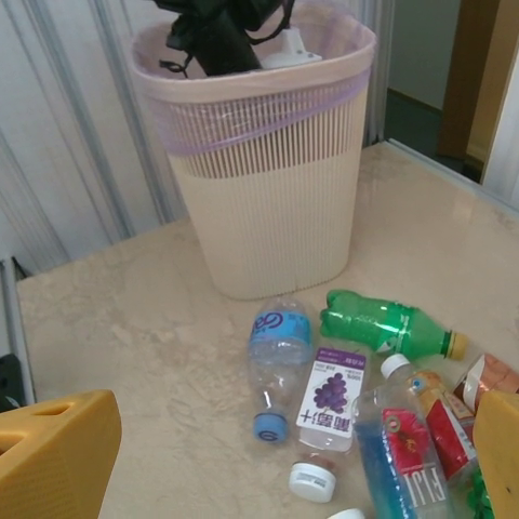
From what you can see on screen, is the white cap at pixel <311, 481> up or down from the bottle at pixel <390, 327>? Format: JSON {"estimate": "down"}
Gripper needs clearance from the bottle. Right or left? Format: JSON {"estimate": "left"}
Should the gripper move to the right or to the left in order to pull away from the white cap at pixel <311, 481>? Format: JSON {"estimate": "left"}
